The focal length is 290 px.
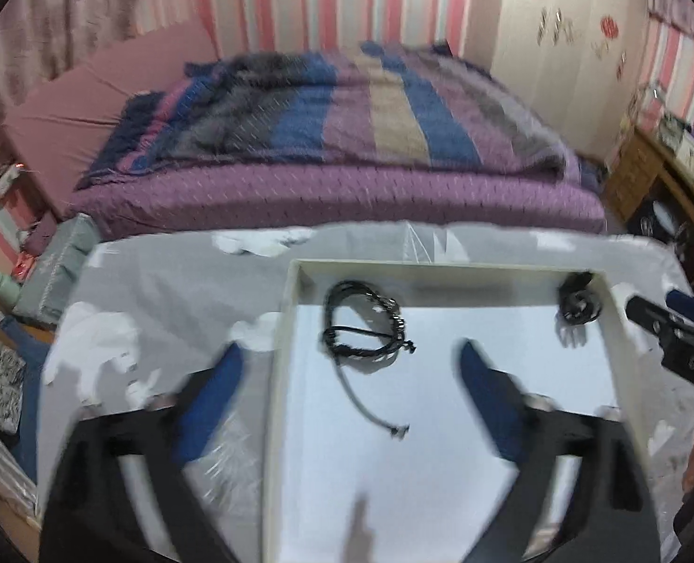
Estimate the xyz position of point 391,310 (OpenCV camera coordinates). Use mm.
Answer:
(35, 23, 223)

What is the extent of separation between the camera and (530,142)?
791mm

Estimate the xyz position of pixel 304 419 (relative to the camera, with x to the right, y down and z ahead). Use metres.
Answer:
(-0.031, 0.100, 0.191)

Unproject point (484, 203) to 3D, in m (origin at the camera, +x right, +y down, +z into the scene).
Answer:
(0.405, -0.227, 0.763)

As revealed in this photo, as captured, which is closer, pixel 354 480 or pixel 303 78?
pixel 354 480

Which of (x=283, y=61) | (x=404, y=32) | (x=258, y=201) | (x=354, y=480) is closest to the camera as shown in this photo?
(x=354, y=480)

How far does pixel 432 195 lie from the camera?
0.765 metres

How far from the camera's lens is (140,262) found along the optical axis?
0.861ft

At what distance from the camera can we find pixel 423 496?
158mm

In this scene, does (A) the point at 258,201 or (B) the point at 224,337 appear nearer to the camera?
(B) the point at 224,337

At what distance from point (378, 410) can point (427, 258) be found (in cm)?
14.7

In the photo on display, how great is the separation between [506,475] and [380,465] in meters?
0.102

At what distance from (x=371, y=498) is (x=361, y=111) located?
3.525ft

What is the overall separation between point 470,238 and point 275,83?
1290 millimetres

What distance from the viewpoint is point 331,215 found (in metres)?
0.807

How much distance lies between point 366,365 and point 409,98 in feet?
3.852

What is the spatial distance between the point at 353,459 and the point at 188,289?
0.205m

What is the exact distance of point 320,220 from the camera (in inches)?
32.33

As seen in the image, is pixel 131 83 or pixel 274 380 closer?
pixel 274 380

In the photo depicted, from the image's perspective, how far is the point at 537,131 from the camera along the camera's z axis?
0.853 metres

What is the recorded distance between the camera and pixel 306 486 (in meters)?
0.164

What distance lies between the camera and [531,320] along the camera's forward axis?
23.4 cm

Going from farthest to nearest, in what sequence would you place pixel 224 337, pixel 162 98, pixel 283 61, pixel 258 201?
pixel 283 61 → pixel 162 98 → pixel 258 201 → pixel 224 337
